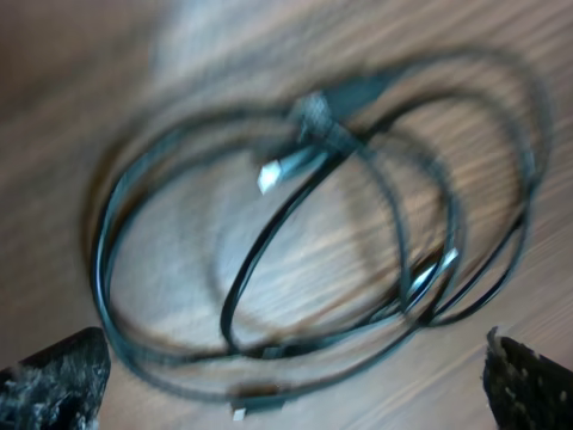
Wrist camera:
Q1. Between point column 196, row 293 and point column 561, row 392, which is nearer the lens? Reply in plain English.
A1. Point column 561, row 392 is closer.

Q2. Give me the depth of point column 220, row 349. Use centimeters. Reply in plain English.
A2. 20.3 centimetres or so.

Q3. Is point column 518, row 312 more than 40 centimetres from where the picture was taken?
A3. nope

Q4. Point column 226, row 54 and point column 296, row 311: which is further from the camera? Reply in plain English.
A4. Looks like point column 296, row 311.

Q5. Depth reading at point column 521, row 188 in centimeters? Reply in plain English.
A5. Looks like 23.1 centimetres.

